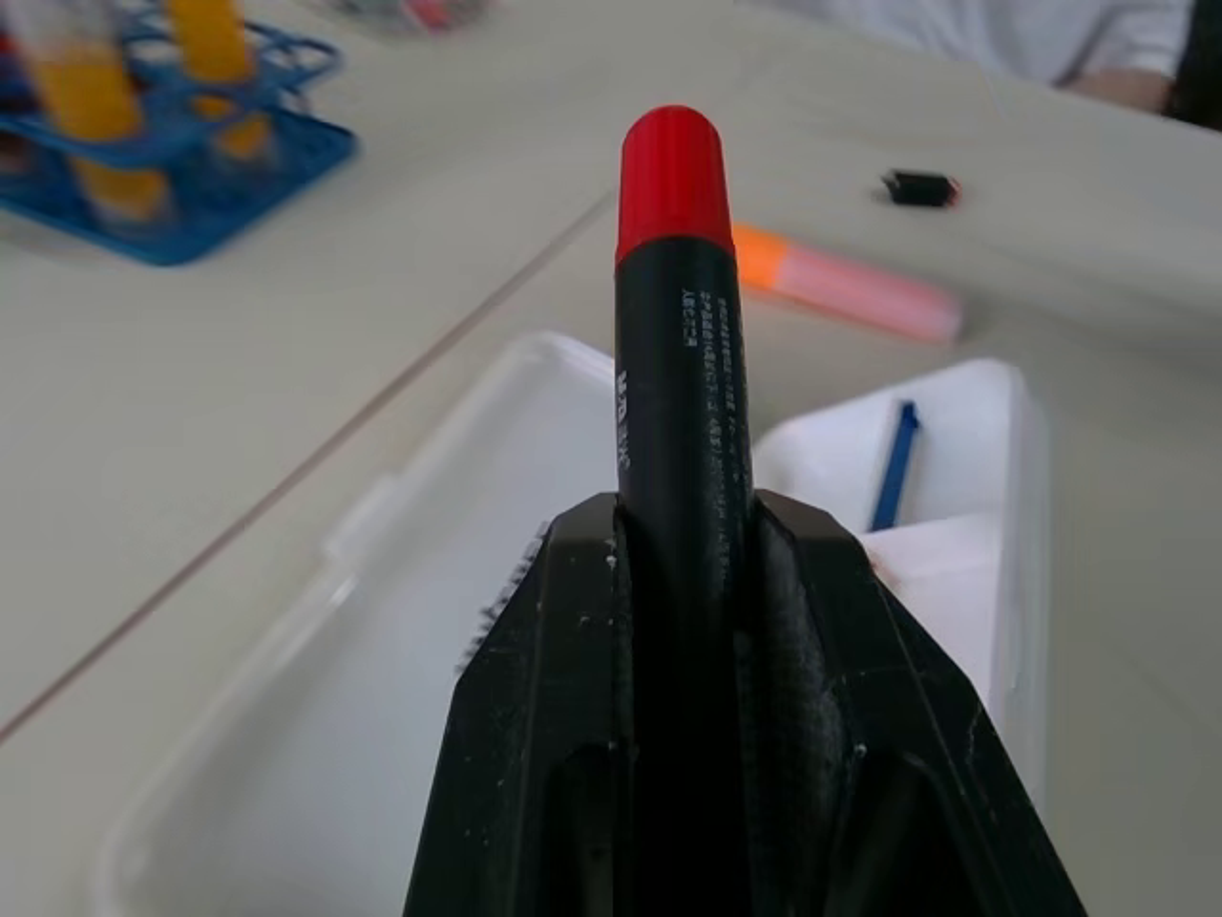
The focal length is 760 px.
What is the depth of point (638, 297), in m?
0.098
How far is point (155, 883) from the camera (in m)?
0.159
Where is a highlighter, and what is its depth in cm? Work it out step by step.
Location: (842, 287)
Opposite edges: (834, 316), (853, 260)
Span in pixels = √((853 - 834)² + (316 - 260)²) = 59 px
True span ≈ 2.6 cm
Distance from the camera = focal length × true span / span in pixels = 760 × 2.6 / 59 = 33.5 cm
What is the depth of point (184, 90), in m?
0.309
